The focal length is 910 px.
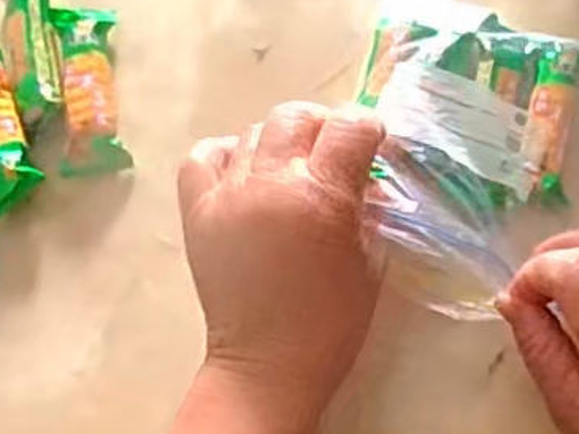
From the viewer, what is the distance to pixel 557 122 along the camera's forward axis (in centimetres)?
40.2

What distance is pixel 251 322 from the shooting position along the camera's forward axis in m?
0.35

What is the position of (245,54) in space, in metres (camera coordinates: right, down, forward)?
(-0.021, -0.082, 0.474)

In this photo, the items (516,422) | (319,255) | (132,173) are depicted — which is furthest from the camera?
(132,173)

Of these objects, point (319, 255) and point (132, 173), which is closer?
point (319, 255)

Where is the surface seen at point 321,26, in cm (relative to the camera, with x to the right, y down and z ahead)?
(1.7, -9.8, 47.3)

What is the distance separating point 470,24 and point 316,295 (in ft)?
0.55

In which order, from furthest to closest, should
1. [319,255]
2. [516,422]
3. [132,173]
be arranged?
[132,173], [516,422], [319,255]

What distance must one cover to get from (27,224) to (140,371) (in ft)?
0.30

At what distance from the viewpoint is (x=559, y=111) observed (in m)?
0.40

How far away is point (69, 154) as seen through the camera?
1.499ft

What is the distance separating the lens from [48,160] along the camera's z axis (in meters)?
0.46

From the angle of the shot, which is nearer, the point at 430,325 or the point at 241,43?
the point at 430,325

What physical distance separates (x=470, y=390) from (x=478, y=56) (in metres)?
0.15

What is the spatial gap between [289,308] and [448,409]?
103 mm

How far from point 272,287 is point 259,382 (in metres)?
0.04

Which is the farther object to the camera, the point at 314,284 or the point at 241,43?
the point at 241,43

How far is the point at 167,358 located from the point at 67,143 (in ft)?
0.37

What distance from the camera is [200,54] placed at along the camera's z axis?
1.573ft

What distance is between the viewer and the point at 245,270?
1.157ft

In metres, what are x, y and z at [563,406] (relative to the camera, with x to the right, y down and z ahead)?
(0.106, 0.074, 0.342)

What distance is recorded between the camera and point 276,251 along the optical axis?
1.131 ft

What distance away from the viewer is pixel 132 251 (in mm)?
451
